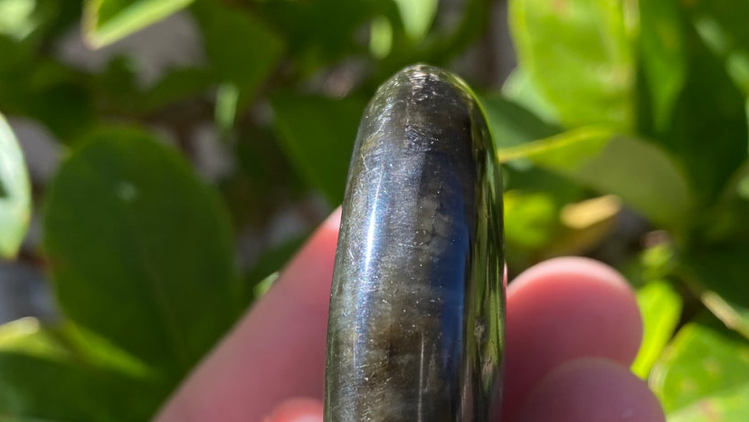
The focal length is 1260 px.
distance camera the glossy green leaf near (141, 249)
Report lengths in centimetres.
24.9 centimetres.
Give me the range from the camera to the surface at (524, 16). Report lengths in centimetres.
23.5 centimetres.
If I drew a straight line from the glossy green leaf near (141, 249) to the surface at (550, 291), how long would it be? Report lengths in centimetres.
8.2 centimetres.
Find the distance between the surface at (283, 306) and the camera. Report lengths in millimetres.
239 millimetres.
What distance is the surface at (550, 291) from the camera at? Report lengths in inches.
9.1 inches.
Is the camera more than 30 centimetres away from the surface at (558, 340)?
No.
